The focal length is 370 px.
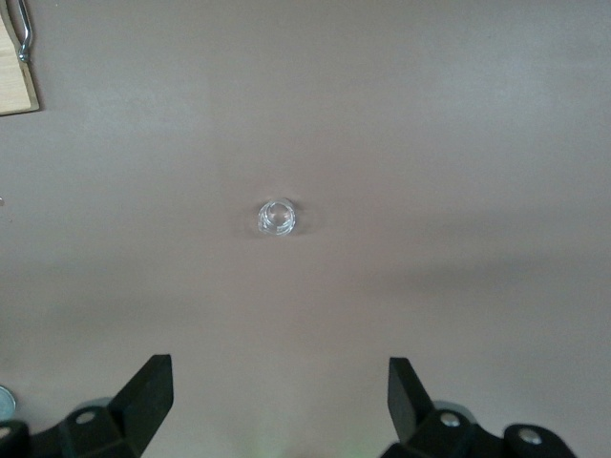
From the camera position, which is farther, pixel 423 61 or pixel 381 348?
pixel 381 348

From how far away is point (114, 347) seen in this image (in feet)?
1.95

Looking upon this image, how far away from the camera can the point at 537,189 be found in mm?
538

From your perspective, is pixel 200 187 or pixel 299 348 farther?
pixel 299 348

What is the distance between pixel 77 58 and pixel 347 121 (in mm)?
378

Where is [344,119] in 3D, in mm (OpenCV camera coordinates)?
(51, -155, 515)

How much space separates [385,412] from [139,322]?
1.412 feet

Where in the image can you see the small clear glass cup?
[276, 218]

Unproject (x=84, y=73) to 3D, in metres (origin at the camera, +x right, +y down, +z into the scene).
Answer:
(-0.306, -0.215, 0.501)

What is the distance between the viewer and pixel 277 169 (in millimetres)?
530

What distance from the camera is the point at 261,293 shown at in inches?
22.52

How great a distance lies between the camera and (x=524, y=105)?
20.14 inches

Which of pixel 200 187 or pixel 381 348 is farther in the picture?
pixel 381 348

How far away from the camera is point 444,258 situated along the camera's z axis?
0.56 metres

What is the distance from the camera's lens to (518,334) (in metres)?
0.59

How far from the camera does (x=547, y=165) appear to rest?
20.86 inches

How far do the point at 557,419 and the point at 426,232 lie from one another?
1.347 ft

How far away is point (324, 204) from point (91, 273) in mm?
373
